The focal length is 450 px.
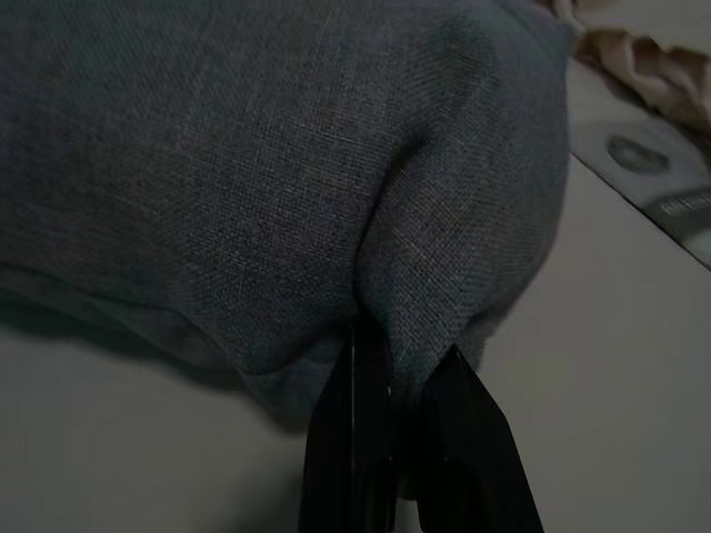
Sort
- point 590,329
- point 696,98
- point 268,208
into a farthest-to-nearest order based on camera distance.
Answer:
point 696,98 > point 590,329 > point 268,208

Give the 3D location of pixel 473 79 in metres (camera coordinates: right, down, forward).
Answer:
(0.024, -0.036, 0.089)

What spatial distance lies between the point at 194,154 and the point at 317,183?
2.4 centimetres

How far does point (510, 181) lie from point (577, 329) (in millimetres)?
157

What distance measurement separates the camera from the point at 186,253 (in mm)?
88

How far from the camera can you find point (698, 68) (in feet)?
1.187

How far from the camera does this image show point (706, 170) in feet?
1.125

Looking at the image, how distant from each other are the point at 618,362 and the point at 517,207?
0.158 metres

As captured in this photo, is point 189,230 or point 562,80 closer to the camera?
point 189,230

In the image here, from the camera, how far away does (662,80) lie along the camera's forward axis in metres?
0.391

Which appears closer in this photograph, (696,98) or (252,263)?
(252,263)

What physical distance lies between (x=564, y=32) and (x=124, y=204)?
149 millimetres

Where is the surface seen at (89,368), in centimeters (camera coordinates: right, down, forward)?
(-10.5, 4.2, 17.6)

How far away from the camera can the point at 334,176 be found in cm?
8.5

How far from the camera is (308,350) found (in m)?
0.100

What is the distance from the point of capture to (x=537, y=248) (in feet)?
0.352

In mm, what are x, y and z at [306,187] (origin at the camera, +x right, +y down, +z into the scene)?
(-9, -14, 85)

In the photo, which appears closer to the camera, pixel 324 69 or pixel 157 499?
pixel 324 69

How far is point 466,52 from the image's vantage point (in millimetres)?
89

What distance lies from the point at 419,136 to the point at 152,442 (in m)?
0.144

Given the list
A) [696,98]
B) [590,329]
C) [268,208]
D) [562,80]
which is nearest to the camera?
[268,208]

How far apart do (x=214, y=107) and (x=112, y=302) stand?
56 millimetres

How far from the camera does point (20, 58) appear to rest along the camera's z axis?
0.088 metres
